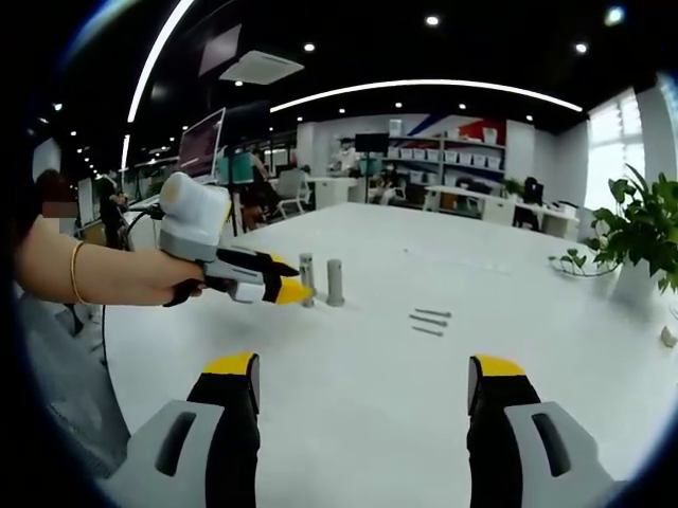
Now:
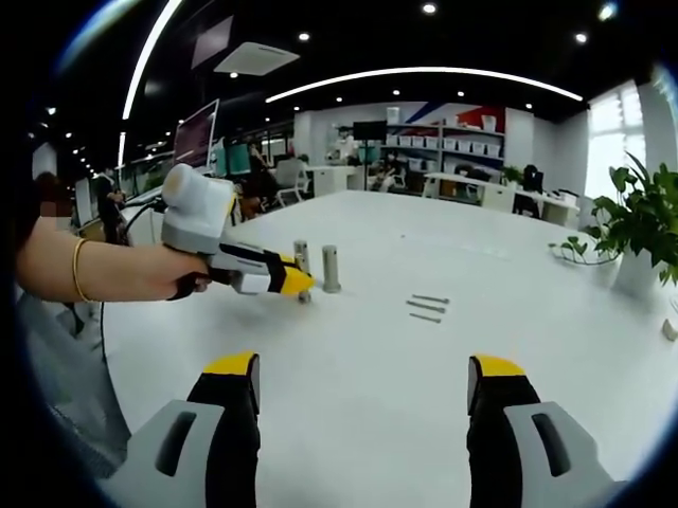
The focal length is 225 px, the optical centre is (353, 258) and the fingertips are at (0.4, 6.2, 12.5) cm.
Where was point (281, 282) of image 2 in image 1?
[276, 291]
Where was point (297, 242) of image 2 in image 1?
[302, 256]
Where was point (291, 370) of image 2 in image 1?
[292, 379]
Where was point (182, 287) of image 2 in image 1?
[179, 293]
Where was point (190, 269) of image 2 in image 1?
[187, 276]
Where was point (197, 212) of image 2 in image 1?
[194, 220]
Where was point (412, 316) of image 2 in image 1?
[414, 329]
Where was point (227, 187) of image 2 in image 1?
[223, 197]
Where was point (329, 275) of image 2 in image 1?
[334, 289]
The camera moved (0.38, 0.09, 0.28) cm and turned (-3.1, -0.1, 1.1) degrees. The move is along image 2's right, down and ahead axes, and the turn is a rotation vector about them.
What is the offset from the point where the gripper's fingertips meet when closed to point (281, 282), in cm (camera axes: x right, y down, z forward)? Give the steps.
Same point in image 1: (276, 291)
Lens distortion: small
With the camera's turn undone = (276, 291) rotated by (3.1, 0.1, -1.1) degrees = (277, 280)
Parallax in x = 277 − 281 = -4 px, too small to triangulate
Depth ≈ 23.0 cm
Right of the camera ≈ -7.7 cm
Down from the camera ≈ 2.5 cm
Offset = (right, down, depth) − fingertips = (-7.7, 2.5, 23.0) − (0.4, 6.2, 12.5) = (-8.1, -3.7, 10.5) cm
Between the fingers? no
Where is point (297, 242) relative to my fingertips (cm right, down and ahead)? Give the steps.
Same point in image 1: (302, 256)
Lens distortion: small
With the camera's turn undone = (302, 256) rotated by (3.1, 0.1, -1.1) degrees = (302, 245)
Parallax in x = 302 − 297 = 5 px, too small to triangulate
Depth ≈ 30.8 cm
Right of the camera ≈ -7.9 cm
Down from the camera ≈ -2.2 cm
Offset = (right, down, depth) − fingertips = (-7.9, -2.2, 30.8) − (0.4, 6.2, 12.5) = (-8.3, -8.4, 18.3) cm
Between the fingers? no
